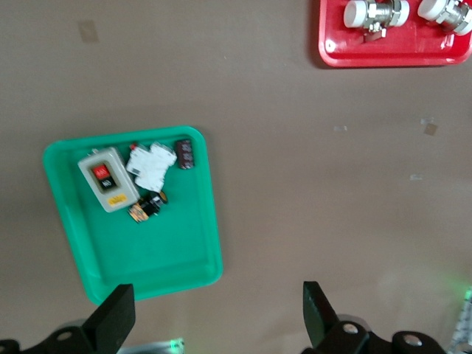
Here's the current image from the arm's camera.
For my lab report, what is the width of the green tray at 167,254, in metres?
That'd be about 0.263 metres.
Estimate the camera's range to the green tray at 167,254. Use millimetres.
Close to 584 millimetres.
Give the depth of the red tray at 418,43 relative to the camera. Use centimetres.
The red tray at 418,43 sits about 55.9 centimetres away.
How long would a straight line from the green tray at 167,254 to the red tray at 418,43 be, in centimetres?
Approximately 65.3 centimetres.
